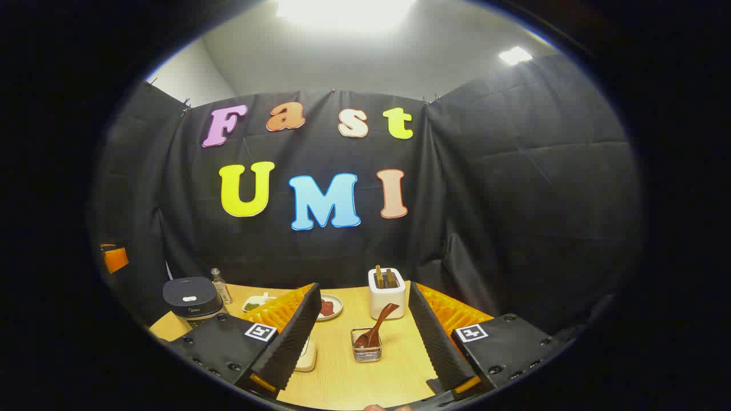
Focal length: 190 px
Query: how far away is the chopstick holder @ (366, 346) from the camera in this shot
Result: 341mm
Query: how far away is the surface at (264, 174) from the camera in this shot
Result: 829mm
Query: how far away is the surface at (513, 156) from the camera in this shot
Result: 632mm
Query: how far away is the surface at (483, 127) from the camera in this shot
Result: 771mm
Query: how far away is the surface at (335, 104) from the camera in this shot
Result: 978mm
Query: how far away is the surface at (450, 184) from the camera in this shot
Result: 1061mm
Query: Looking at this photo, what's the depth of the surface at (265, 222)?
Result: 830mm
Query: I want to know how far the surface at (453, 160) is from the camera.
Result: 1021mm
